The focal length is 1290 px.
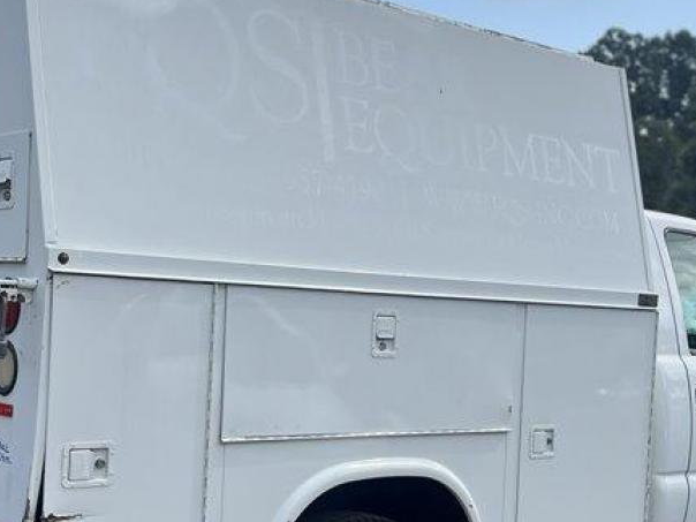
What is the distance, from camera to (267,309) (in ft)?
13.7

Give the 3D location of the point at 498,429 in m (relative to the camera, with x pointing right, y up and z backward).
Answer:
(0.57, -0.64, -4.84)

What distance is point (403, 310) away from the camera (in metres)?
4.55

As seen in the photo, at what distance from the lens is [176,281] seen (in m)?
3.93

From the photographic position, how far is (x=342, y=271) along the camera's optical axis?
173 inches

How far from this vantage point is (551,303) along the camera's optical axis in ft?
16.7

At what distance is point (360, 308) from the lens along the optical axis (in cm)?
441

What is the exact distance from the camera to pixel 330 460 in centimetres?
430

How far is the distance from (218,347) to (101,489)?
22.7 inches

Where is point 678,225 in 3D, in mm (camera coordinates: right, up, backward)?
(1539, 162, -6055)

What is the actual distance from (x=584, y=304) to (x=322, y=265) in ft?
4.52

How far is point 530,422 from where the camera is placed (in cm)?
495

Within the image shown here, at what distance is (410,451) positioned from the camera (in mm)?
4534

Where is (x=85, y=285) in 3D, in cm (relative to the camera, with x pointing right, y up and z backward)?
(-76, -7, -372)

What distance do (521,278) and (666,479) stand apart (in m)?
1.29
